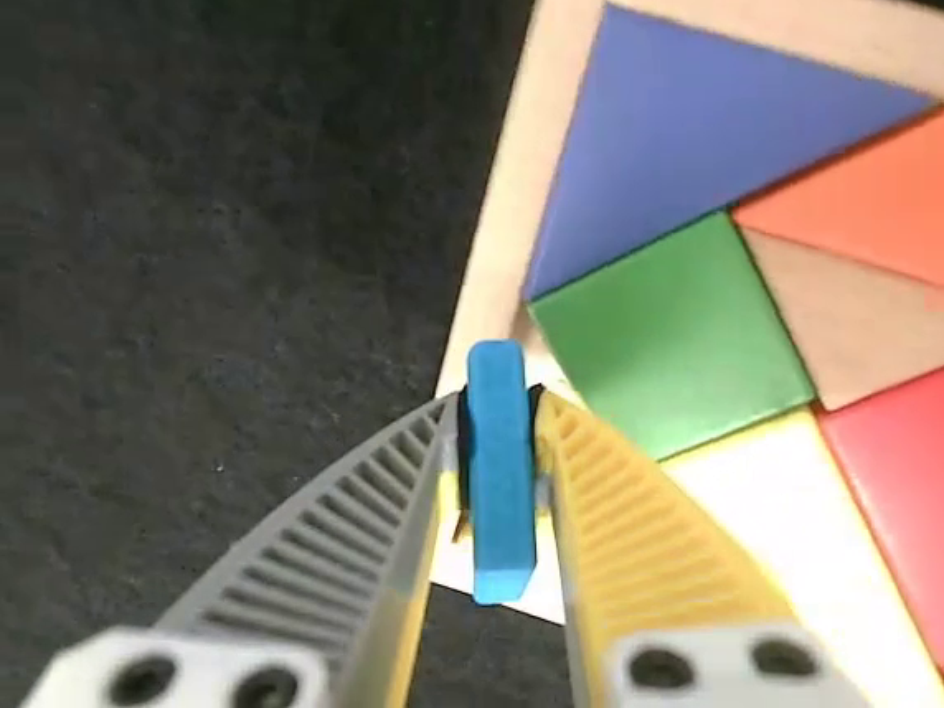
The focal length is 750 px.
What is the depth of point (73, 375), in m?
0.15
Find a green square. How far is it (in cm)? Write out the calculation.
Location: (672, 344)
Endpoints: (581, 395), (771, 302)
Apparent size = sqrt((771 - 581)^2 + (395 - 302)^2) = 212 px
Physical size ≈ 3.4 cm
Distance from the camera = focal length * physical size / apparent size = 750 * 3.4 / 212 = 12.0 cm
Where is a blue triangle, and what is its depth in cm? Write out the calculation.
Location: (690, 118)
Endpoints: (641, 14), (730, 202)
Apparent size = sqrt((730 - 641)^2 + (202 - 14)^2) = 208 px
Physical size ≈ 3.0 cm
Distance from the camera = focal length * physical size / apparent size = 750 * 3.0 / 208 = 10.8 cm
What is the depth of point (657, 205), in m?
0.12
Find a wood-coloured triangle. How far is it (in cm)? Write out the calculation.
Location: (870, 329)
Endpoints: (859, 399), (897, 274)
Apparent size = sqrt((897 - 859)^2 + (399 - 274)^2) = 131 px
Physical size ≈ 2.1 cm
Distance from the camera = focal length * physical size / apparent size = 750 * 2.1 / 131 = 12.0 cm
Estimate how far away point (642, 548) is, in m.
0.09
